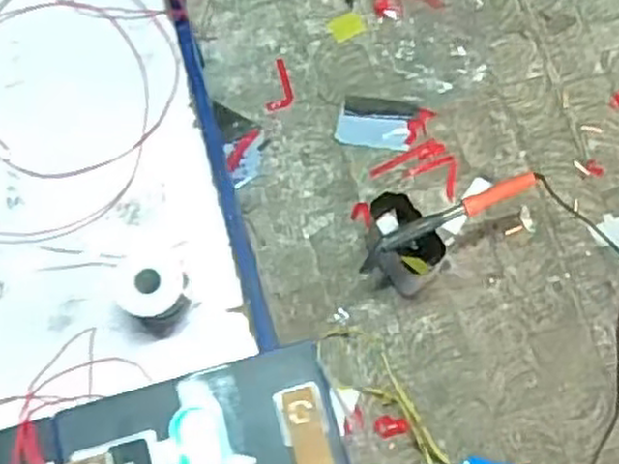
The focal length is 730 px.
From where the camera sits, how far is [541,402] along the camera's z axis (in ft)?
4.146

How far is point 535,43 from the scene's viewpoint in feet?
4.865

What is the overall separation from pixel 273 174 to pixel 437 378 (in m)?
0.497

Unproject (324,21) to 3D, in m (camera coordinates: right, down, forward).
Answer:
(0.033, -0.426, 1.520)

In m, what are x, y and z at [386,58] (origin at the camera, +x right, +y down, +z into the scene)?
(0.156, -0.346, 1.481)

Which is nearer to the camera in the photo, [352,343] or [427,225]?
[427,225]

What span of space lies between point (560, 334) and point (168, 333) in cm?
90.0

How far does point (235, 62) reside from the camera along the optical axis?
4.913 feet

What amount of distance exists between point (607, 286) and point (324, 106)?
0.643 meters

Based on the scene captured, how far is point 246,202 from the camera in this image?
140.8 cm

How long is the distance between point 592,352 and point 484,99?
1.756 feet

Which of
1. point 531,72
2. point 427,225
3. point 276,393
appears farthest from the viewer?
point 531,72

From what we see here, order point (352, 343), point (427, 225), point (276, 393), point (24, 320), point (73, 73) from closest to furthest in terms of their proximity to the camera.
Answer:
point (276, 393) < point (24, 320) < point (73, 73) < point (427, 225) < point (352, 343)

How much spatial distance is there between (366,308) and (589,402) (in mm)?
432

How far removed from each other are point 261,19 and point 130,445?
4.122ft

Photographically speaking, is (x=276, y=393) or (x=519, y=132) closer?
(x=276, y=393)

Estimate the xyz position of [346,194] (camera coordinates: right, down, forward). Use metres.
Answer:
(0.073, -0.070, 1.406)

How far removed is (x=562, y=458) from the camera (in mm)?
1229

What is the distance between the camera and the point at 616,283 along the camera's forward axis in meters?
1.307

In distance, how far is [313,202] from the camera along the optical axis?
140.5cm

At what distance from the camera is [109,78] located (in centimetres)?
69.0

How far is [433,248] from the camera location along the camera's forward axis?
128.0 centimetres
